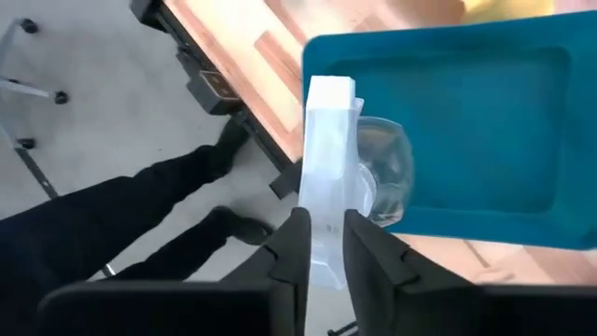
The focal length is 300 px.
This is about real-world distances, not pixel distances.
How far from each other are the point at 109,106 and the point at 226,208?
0.82m

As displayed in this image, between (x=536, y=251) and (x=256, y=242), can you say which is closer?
(x=536, y=251)

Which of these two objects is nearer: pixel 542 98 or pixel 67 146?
pixel 542 98

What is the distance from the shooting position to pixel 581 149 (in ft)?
0.88

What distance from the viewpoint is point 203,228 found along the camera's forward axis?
1.03 m

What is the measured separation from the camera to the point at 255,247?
4.102 feet

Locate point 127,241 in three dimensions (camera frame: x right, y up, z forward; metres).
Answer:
(-0.376, -0.157, 0.662)

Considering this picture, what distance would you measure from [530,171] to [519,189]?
20mm

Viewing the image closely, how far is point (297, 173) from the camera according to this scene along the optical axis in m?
0.37

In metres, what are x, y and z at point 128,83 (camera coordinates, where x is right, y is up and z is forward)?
(-0.803, 0.406, 1.422)

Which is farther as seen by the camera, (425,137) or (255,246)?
(255,246)

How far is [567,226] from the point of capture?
10.65 inches

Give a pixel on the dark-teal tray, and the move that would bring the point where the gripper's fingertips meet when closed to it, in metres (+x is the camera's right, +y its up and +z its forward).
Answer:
(485, 104), offset (0.181, 0.085, 0.199)

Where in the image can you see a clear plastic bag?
(328,168)

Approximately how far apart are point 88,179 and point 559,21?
190.6 centimetres

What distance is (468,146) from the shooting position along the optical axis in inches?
12.52

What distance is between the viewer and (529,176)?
0.30 metres

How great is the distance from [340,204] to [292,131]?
26.8 centimetres

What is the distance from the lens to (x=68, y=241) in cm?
53.3
